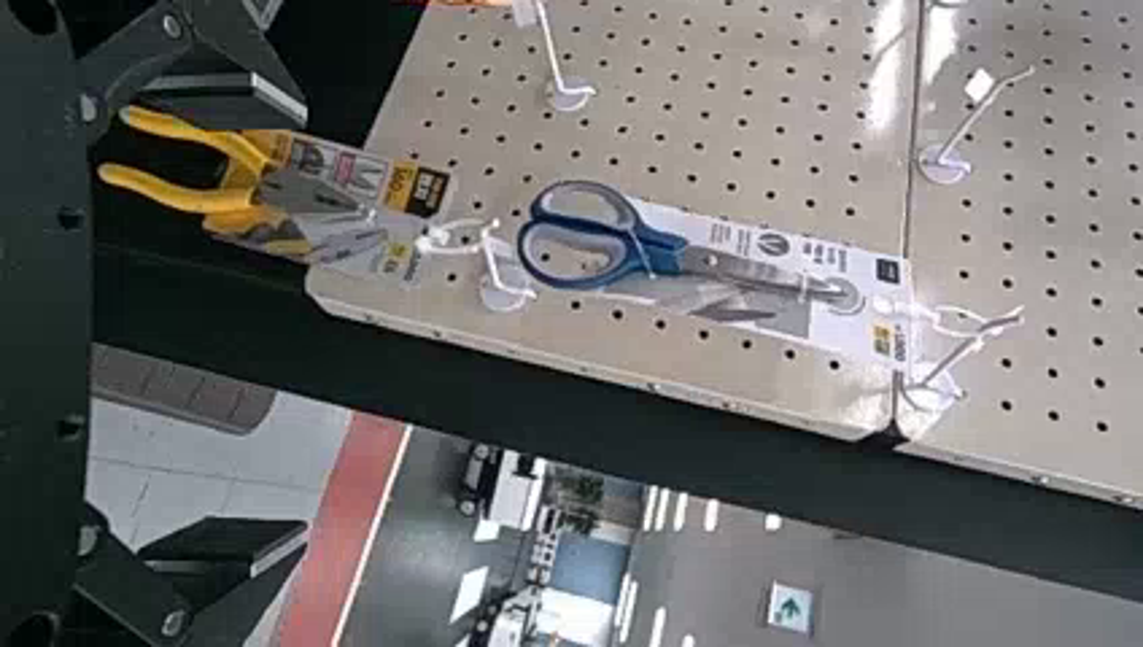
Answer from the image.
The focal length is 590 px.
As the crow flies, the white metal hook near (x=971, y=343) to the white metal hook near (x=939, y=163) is 181 mm.
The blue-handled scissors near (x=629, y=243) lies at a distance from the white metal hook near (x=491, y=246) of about 76 mm.
